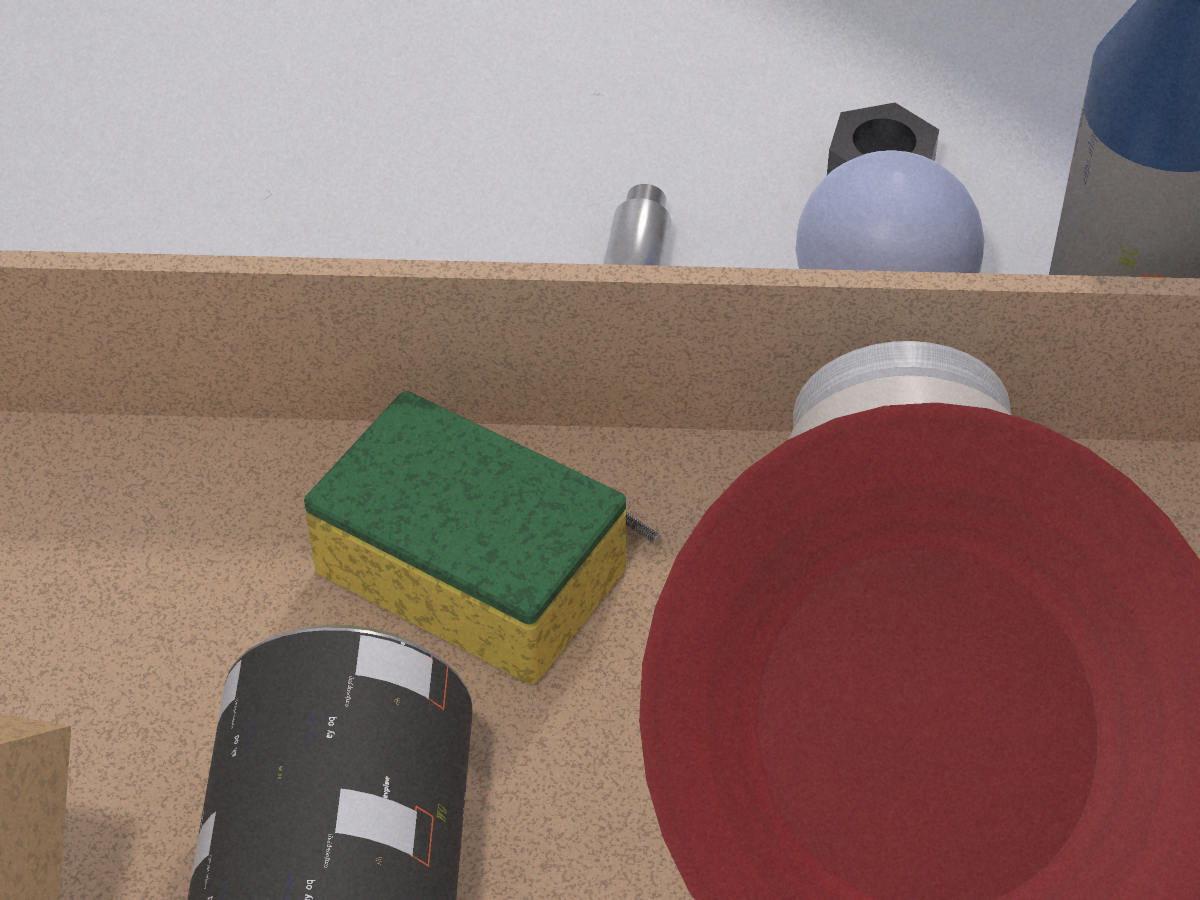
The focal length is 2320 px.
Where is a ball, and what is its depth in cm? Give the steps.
Location: (890, 218)
Opposite edges: (804, 208), (978, 212)
Apparent size = sqrt((978 - 804)^2 + (212 - 208)^2) = 174 px
Physical size ≈ 6.0 cm
Depth = focal length * physical size / apparent size = 2320 * 6.0 / 174 = 80.0 cm
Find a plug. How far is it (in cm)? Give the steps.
Location: (640, 229)
Opposite edges: (612, 221), (669, 231)
Apparent size = sqrt((669 - 612)^2 + (231 - 221)^2) = 58 px
Physical size ≈ 2.1 cm
Depth = focal length * physical size / apparent size = 2320 * 2.1 / 58 = 84.0 cm
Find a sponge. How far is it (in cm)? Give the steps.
Location: (468, 535)
Opposite edges: (335, 463), (600, 601)
Apparent size = sqrt((600 - 335)^2 + (601 - 463)^2) = 299 px
Physical size ≈ 9.7 cm
Depth = focal length * physical size / apparent size = 2320 * 9.7 / 299 = 75.3 cm
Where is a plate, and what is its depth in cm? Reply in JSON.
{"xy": [928, 673], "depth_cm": 66.4}
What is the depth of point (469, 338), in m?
0.78
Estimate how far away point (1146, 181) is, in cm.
75.3
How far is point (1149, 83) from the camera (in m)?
0.73
